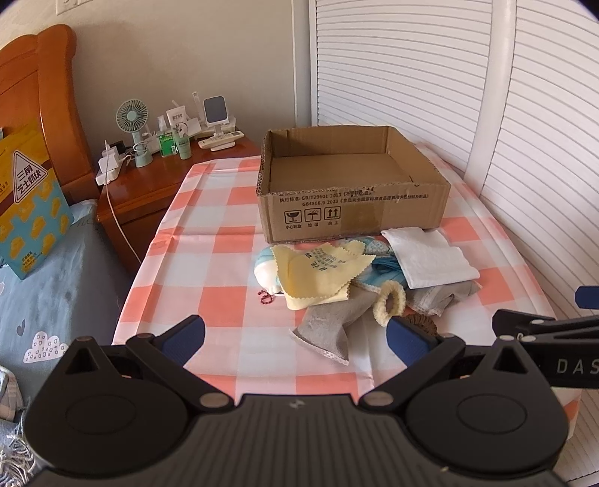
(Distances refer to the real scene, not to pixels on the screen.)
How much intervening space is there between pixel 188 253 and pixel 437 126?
0.597 m

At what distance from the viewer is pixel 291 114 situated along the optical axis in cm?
106.4

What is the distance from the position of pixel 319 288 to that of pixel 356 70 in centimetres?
76.6

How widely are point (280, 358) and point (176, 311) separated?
134 mm

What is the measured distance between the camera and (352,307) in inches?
9.70

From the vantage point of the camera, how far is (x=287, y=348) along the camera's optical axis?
0.263 meters

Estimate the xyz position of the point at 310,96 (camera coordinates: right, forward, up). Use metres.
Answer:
(0.060, 1.012, 0.634)

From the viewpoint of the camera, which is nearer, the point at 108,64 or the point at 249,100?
the point at 108,64

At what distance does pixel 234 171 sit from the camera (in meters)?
0.528

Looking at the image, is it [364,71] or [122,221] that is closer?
[122,221]

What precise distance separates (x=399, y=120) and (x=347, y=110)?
0.832 ft

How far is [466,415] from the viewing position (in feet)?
0.154

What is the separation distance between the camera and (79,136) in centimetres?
57.7

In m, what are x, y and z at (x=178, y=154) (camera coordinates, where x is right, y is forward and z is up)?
(-0.356, 0.759, 0.294)

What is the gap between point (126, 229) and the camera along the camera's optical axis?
0.628 metres

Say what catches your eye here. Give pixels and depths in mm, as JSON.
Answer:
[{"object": "wooden nightstand", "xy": [150, 195], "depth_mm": 608}, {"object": "yellow cloth", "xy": [322, 274], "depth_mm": 283}, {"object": "white folded cloth", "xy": [427, 257], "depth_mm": 301}, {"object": "empty cardboard box", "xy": [352, 210], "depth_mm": 338}, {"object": "cream scrunchie", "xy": [391, 304], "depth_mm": 282}, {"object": "small fan", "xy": [132, 116], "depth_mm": 642}]

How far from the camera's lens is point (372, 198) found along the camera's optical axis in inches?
12.89

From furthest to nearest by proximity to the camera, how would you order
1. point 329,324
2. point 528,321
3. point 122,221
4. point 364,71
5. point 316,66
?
point 316,66
point 364,71
point 122,221
point 329,324
point 528,321
